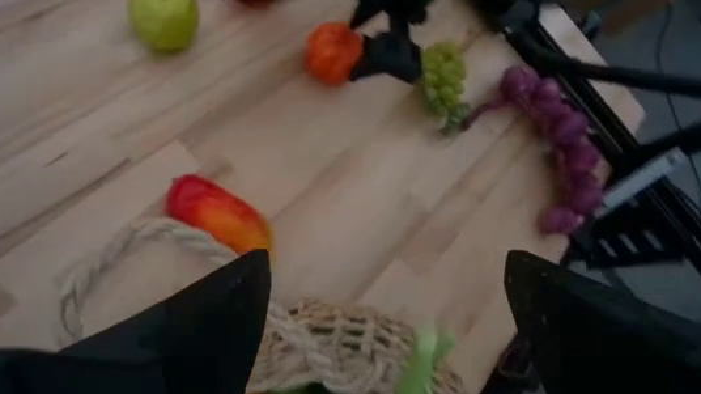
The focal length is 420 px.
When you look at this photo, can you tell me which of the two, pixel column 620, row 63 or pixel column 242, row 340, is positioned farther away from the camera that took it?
The farther one is pixel column 620, row 63.
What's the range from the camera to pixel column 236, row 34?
About 0.524 m from the camera.
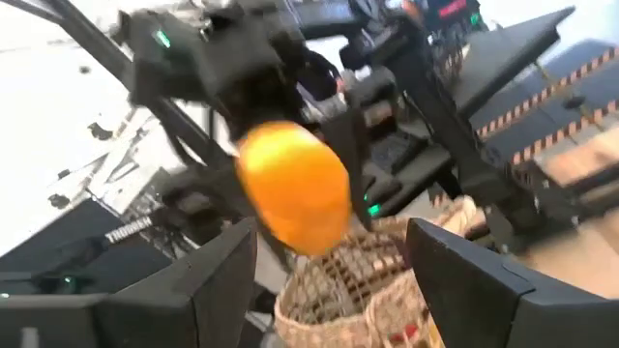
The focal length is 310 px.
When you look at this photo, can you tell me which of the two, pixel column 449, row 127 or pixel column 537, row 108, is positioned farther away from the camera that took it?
The farther one is pixel column 537, row 108.
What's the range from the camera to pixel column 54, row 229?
About 1.885 m from the camera.
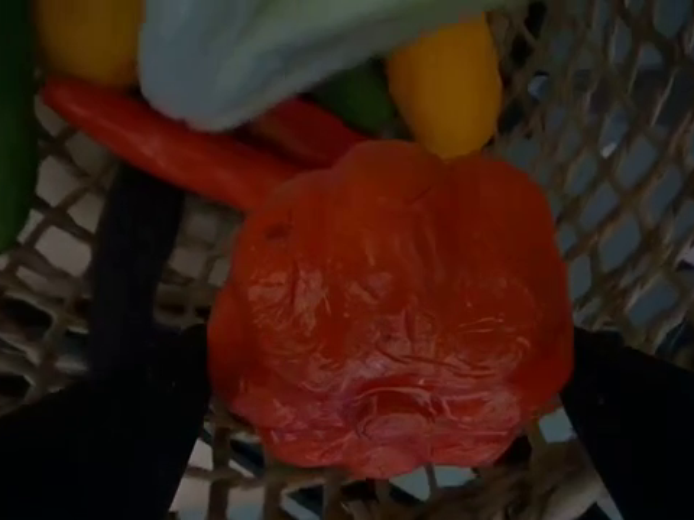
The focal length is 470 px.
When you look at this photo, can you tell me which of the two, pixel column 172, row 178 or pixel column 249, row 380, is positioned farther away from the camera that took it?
The farther one is pixel column 172, row 178.
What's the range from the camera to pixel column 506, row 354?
About 0.089 m from the camera.
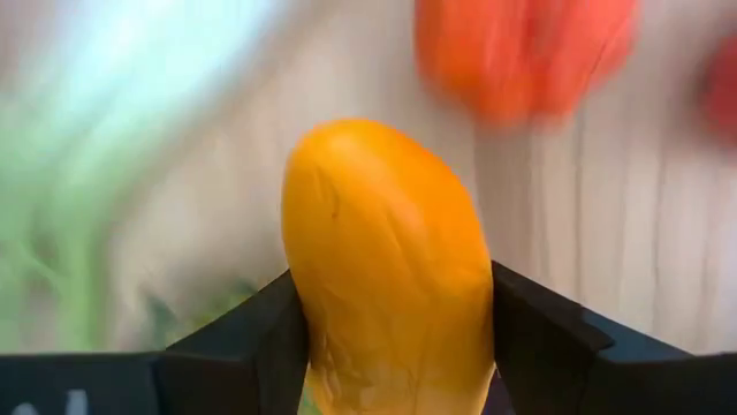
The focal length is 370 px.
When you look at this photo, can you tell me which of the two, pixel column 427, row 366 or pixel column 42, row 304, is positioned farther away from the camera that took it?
The farther one is pixel column 42, row 304.
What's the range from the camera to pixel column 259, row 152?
About 0.195 m from the camera.
